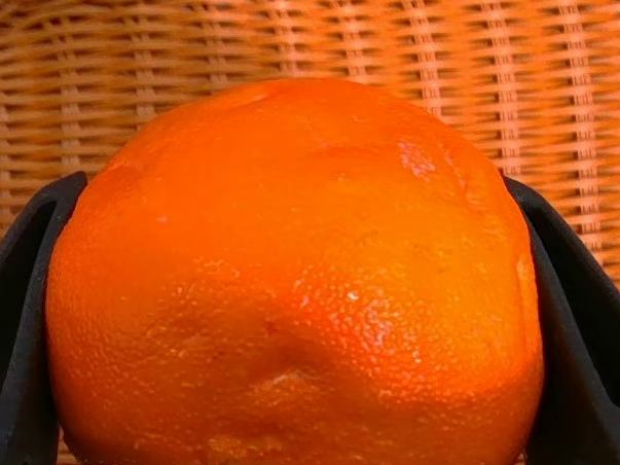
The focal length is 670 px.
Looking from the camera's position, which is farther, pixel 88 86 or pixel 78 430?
pixel 88 86

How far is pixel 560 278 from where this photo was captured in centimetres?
10.4

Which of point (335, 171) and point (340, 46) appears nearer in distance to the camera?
point (335, 171)

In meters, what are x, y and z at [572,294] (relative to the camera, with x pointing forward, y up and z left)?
(0.102, -0.009, -0.037)

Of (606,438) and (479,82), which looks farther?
(479,82)

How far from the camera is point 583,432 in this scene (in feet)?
0.28

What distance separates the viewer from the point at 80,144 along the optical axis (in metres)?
0.21

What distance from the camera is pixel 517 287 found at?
0.293ft

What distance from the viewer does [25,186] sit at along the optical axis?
0.678ft

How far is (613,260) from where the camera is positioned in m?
0.23

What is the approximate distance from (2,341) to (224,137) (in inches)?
1.61

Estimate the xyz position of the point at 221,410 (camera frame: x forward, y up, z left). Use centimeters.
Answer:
(7.7, -2.1, 1.0)

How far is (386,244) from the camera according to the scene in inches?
3.05

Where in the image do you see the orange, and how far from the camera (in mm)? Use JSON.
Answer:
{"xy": [291, 316], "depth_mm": 74}

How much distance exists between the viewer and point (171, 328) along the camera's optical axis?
0.251ft

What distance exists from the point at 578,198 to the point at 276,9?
114 millimetres

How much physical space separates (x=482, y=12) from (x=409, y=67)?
0.095ft

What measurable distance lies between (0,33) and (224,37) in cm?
7.4
